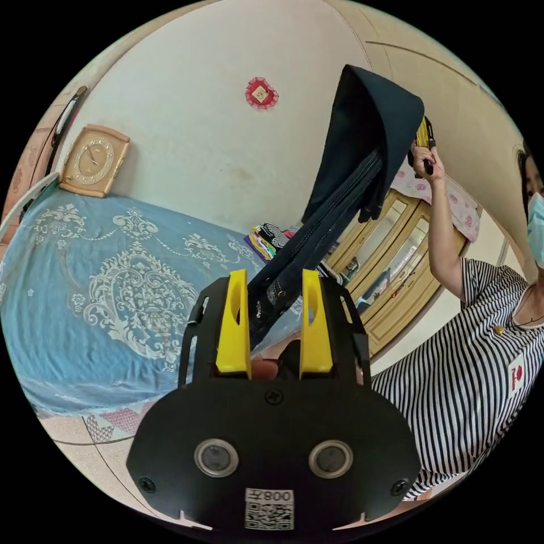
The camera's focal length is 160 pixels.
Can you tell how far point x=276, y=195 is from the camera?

Approx. 138.8 cm

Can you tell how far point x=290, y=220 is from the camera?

Approx. 176.0 cm

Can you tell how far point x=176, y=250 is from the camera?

Approx. 61.7 cm

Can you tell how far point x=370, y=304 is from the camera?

Approx. 146.6 cm

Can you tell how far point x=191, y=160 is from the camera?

Approx. 74.3 cm

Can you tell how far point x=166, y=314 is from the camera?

Approx. 36.9 cm

